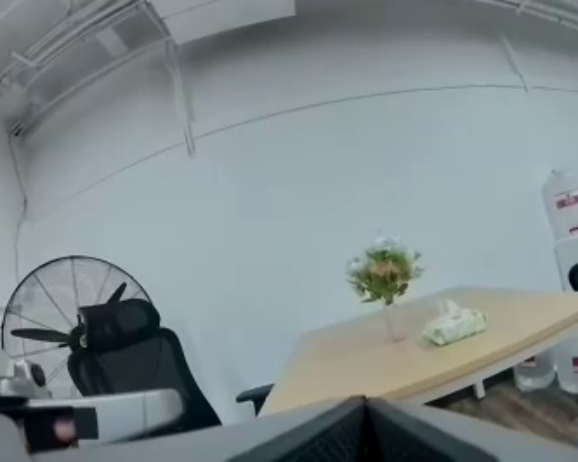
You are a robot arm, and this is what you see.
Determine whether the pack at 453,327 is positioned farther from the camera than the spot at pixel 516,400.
No

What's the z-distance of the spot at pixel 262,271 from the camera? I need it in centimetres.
153.9cm

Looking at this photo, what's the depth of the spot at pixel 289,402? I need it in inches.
21.4in

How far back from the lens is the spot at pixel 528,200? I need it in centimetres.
132.3cm

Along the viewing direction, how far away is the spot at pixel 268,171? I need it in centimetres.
164.0cm

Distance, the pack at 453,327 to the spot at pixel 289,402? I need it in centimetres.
45.6cm

